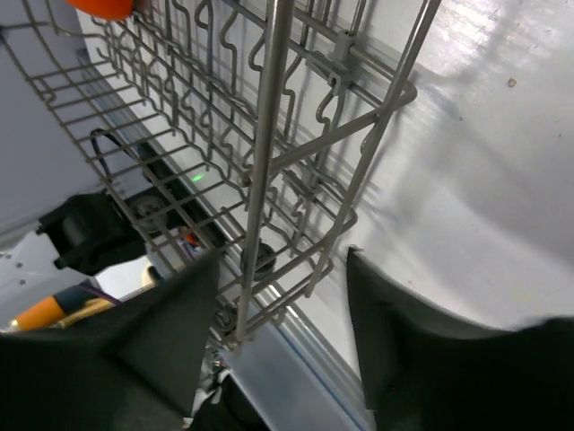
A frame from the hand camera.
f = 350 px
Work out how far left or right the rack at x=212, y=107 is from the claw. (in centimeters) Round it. Left by 6 cm
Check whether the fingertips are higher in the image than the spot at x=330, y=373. Yes
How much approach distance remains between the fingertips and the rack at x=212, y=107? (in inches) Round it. About 6 in
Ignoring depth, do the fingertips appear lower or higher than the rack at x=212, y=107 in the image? Lower
